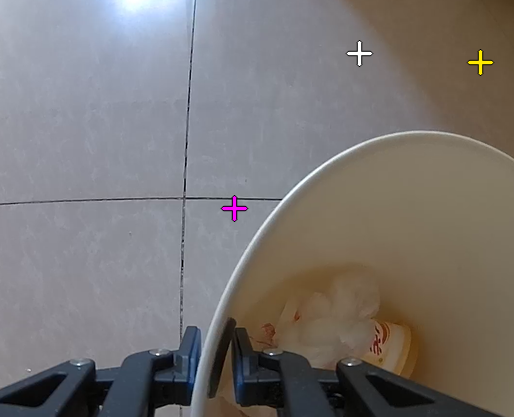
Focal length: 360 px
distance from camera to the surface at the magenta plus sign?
16.8 in
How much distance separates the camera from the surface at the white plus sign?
22.7 in
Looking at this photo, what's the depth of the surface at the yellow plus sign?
25.4 in
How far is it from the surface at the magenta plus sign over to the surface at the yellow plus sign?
26.4 in
